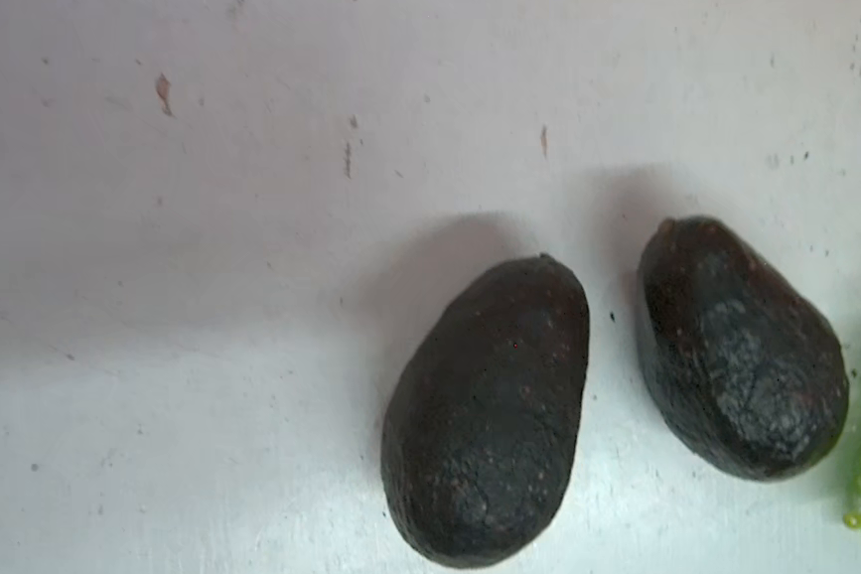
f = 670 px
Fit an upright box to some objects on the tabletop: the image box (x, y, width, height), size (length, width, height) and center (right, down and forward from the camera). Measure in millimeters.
- dark avocado: [381, 255, 208, 313]; [84, 50, 53]; [14, 31, 205] mm
- dark avocado: [639, 217, 209, 263]; [78, 53, 53]; [91, 21, 218] mm

